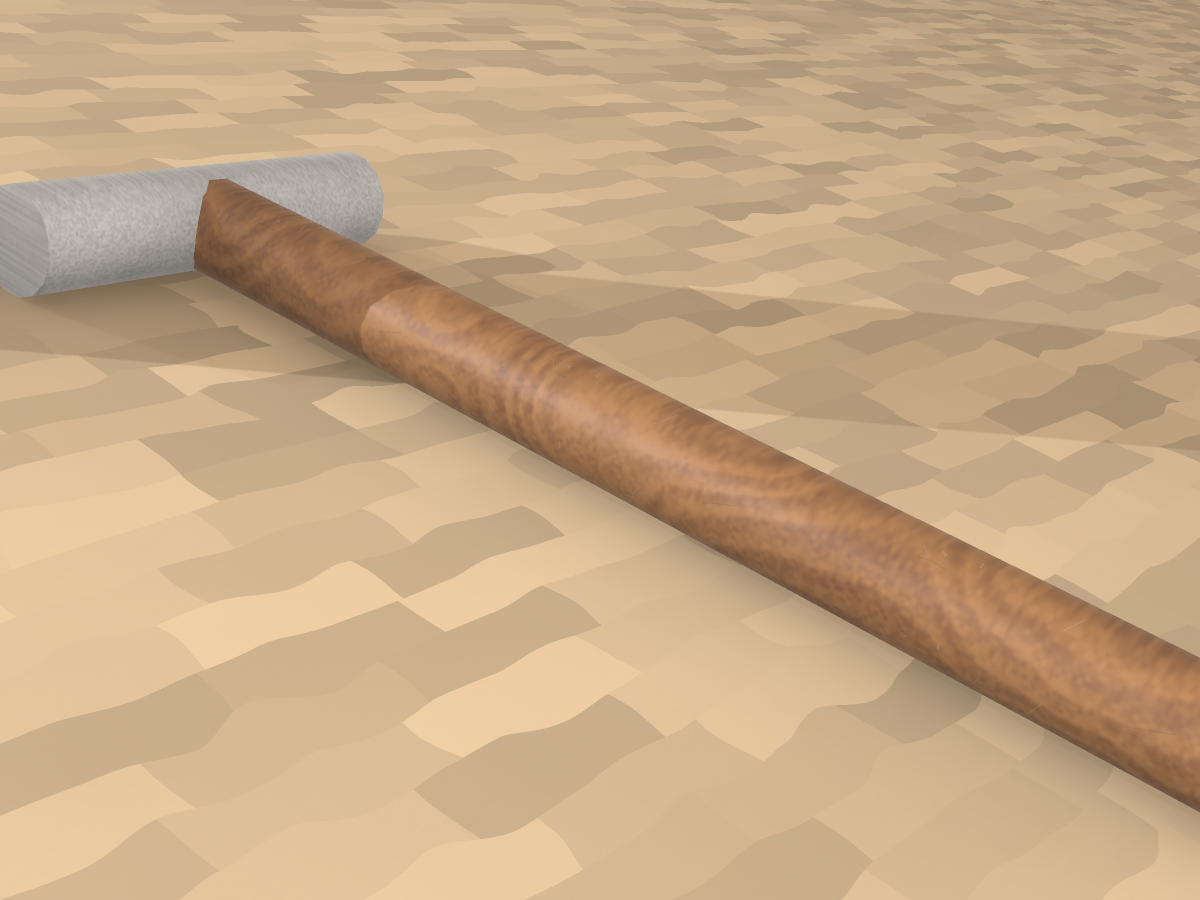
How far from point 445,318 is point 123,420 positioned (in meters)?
0.07

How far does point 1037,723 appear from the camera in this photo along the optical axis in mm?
294

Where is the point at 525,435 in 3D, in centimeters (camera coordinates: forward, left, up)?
(34.9, 1.6, 0.3)

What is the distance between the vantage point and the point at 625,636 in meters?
0.30

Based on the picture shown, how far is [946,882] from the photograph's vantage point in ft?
0.82

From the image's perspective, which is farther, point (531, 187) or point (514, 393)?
point (531, 187)

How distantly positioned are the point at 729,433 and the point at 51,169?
0.799 feet

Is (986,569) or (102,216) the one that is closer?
(986,569)

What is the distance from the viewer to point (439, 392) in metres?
0.36

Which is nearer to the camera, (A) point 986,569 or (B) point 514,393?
(A) point 986,569

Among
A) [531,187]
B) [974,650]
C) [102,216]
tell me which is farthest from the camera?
[531,187]

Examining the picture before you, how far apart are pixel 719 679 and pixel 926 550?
48 millimetres

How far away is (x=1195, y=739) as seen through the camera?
0.27 metres

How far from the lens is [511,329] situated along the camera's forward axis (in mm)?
357

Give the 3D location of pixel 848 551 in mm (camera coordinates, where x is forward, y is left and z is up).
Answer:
(307, -48, -20)

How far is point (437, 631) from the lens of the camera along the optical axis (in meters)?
0.28

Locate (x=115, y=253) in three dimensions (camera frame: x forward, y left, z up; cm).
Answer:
(38.1, 11.6, 4.7)

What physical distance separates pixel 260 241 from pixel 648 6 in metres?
0.64

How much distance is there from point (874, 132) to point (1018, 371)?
31.8 centimetres

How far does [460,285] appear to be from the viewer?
1.483 ft

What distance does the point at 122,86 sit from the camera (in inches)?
22.10

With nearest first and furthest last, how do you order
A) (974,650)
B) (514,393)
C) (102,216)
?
(974,650)
(514,393)
(102,216)

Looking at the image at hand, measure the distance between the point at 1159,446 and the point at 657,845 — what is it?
0.886 feet
